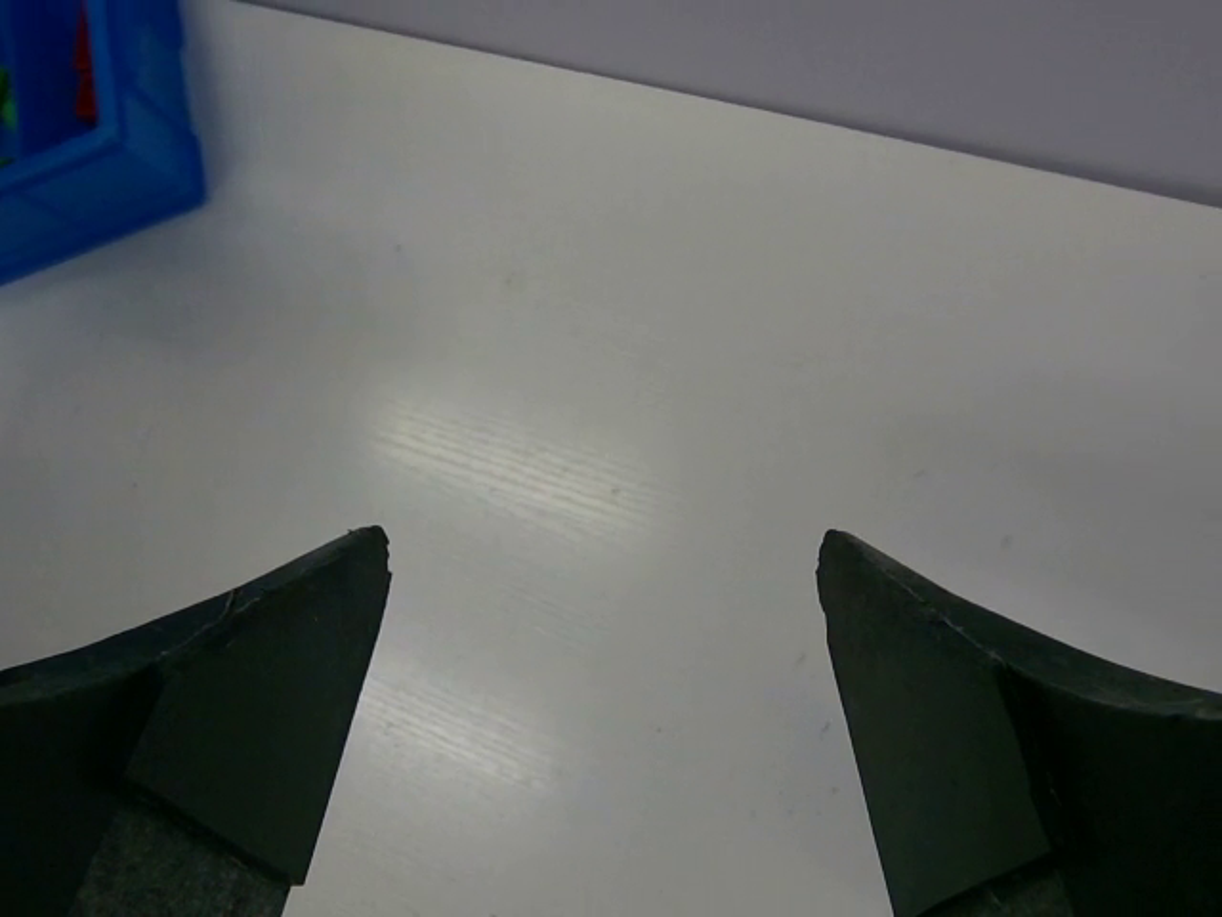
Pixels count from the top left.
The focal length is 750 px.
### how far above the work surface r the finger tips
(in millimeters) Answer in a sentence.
I'd estimate 264 millimeters.

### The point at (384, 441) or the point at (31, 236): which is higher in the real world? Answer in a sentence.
The point at (31, 236) is higher.

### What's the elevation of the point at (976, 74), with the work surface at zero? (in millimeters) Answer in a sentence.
It's 58 millimeters up.

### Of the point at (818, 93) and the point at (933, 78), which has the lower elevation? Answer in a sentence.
It's the point at (818, 93).

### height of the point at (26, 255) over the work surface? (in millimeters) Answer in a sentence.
It's 18 millimeters up.

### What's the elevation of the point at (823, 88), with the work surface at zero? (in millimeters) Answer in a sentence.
Its height is 26 millimeters.

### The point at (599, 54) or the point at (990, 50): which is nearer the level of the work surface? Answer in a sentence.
The point at (599, 54) is lower.

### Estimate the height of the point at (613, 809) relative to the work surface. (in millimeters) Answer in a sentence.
Its height is 0 millimeters.

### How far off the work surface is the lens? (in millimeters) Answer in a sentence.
The camera is at 410 millimeters.

